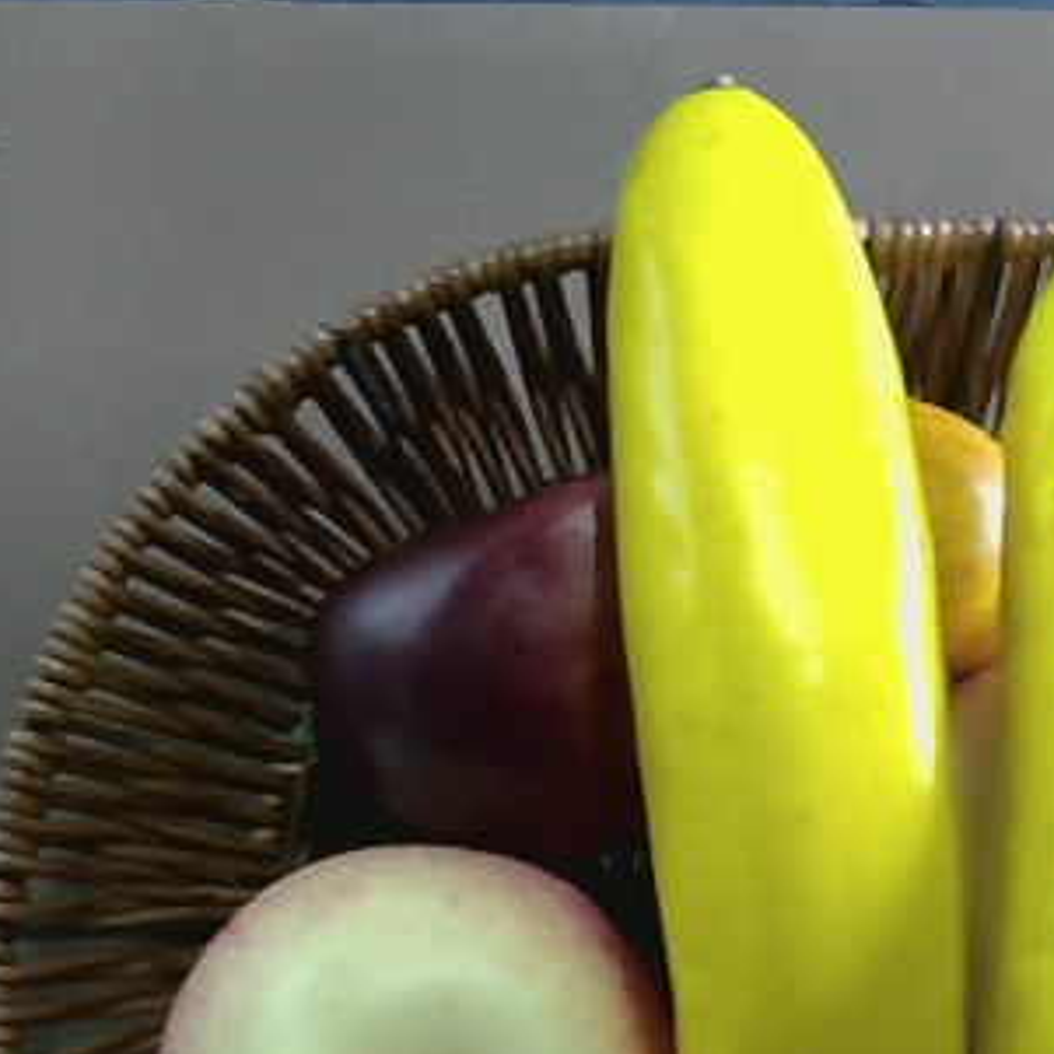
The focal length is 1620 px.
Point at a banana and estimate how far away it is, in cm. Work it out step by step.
Location: (775, 583)
Endpoints: (639, 730), (942, 698)
Apparent size = sqrt((942 - 639)^2 + (730 - 698)^2) = 305 px
Physical size ≈ 3.7 cm
Distance = focal length * physical size / apparent size = 1620 * 3.7 / 305 = 19.7 cm
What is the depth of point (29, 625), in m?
0.31
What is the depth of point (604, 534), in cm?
24.0
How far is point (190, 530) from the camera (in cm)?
27.4
